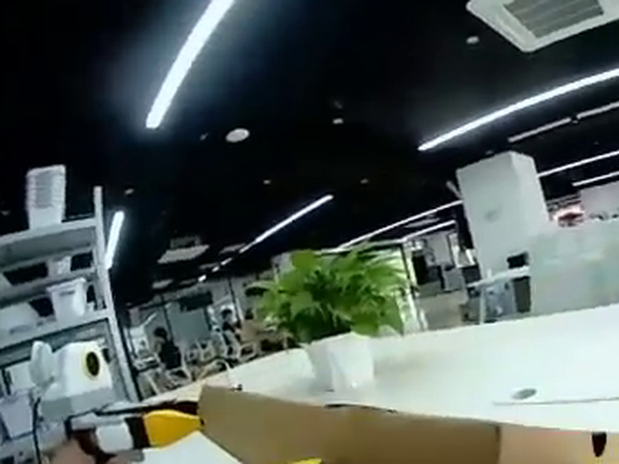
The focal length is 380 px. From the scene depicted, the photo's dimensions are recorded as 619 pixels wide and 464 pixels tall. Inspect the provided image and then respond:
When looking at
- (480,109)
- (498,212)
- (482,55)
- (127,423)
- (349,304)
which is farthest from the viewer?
(498,212)

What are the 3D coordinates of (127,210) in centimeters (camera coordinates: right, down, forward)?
(-227.0, -34.5, 428.2)

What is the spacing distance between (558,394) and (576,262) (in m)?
0.714

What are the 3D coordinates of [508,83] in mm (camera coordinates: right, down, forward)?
(1776, -1526, 3148)

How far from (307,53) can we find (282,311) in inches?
90.04

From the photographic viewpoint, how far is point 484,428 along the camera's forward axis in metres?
0.074

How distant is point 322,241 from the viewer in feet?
19.297

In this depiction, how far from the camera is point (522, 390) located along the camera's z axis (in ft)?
1.531

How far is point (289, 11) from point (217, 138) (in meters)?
1.575

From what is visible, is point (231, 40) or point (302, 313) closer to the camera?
point (302, 313)

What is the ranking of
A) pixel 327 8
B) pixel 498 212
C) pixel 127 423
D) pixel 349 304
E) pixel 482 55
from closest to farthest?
pixel 127 423 → pixel 349 304 → pixel 327 8 → pixel 482 55 → pixel 498 212

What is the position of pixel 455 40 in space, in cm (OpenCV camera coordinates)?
(98.8, -153.9, 255.4)

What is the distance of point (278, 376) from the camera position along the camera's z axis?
1.251 m

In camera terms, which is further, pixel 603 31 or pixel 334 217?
pixel 334 217

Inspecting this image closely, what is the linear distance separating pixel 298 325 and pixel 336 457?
72.6 cm

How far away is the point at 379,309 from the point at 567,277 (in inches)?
24.75

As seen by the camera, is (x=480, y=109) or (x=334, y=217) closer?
(x=480, y=109)

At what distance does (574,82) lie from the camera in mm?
3012

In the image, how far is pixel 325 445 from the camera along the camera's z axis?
0.403 ft

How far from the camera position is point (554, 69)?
283.7 centimetres

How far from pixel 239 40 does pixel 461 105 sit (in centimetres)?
235.7

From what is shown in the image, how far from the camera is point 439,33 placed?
2.467m

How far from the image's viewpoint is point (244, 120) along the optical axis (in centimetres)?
333.0
